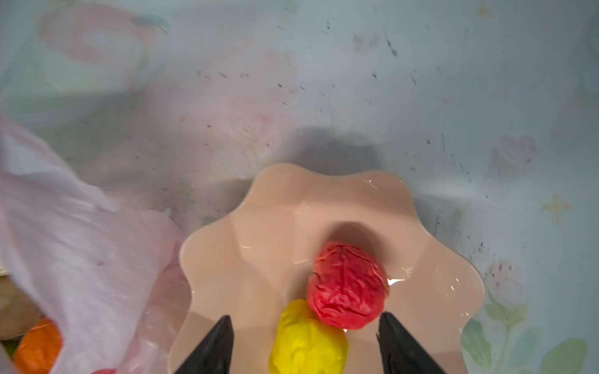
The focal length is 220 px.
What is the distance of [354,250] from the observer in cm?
18.6

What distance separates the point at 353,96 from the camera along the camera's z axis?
0.255 m

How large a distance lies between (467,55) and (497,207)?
15.7 centimetres

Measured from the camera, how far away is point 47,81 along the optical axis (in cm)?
30.5

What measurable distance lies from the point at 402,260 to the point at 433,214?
6.6cm

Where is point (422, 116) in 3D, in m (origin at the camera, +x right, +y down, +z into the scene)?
(0.134, -0.072, 0.244)

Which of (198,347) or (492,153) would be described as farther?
(492,153)

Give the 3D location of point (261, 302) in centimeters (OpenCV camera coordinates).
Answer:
(-4.0, 11.5, 23.3)

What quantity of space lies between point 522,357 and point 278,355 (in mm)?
246

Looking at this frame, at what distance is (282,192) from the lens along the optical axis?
20.5 centimetres

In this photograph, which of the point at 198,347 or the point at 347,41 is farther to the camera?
the point at 347,41

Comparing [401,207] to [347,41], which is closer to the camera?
[401,207]

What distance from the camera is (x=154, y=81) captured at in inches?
11.22

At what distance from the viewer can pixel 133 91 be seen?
0.287 metres

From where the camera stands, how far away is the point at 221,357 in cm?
7.0

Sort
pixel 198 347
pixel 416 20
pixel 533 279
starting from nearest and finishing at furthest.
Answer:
pixel 198 347, pixel 533 279, pixel 416 20

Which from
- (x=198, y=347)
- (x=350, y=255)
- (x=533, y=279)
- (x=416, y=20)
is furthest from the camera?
(x=416, y=20)

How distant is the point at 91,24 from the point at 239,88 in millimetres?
222

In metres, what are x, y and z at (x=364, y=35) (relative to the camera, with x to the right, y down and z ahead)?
(0.074, -0.161, 0.260)

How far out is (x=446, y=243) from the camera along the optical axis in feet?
0.752

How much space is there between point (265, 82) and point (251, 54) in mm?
38

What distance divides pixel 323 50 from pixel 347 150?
0.375 ft

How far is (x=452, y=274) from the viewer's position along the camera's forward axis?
174 mm
